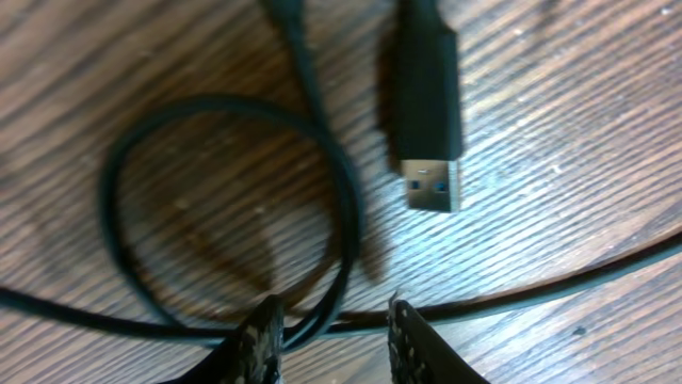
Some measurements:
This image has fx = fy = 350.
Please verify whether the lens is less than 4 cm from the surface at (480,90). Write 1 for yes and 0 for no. 0
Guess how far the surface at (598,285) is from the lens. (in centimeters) about 11.2 cm
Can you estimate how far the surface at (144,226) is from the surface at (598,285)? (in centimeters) about 13.9 cm
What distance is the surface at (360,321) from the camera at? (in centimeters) about 11.2 cm
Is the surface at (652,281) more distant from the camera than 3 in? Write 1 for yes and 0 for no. 1
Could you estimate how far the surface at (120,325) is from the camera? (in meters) about 0.106 m
